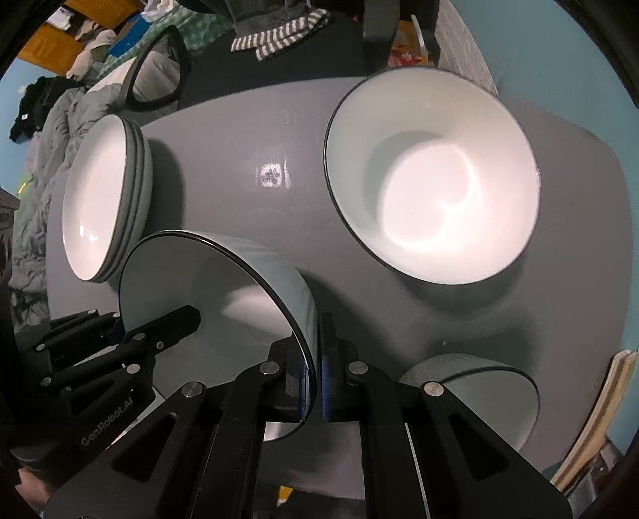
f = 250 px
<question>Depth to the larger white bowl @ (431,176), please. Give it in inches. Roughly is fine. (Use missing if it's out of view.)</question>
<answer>5 inches</answer>
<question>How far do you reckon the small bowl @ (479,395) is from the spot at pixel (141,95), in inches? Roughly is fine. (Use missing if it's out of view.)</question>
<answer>45 inches</answer>
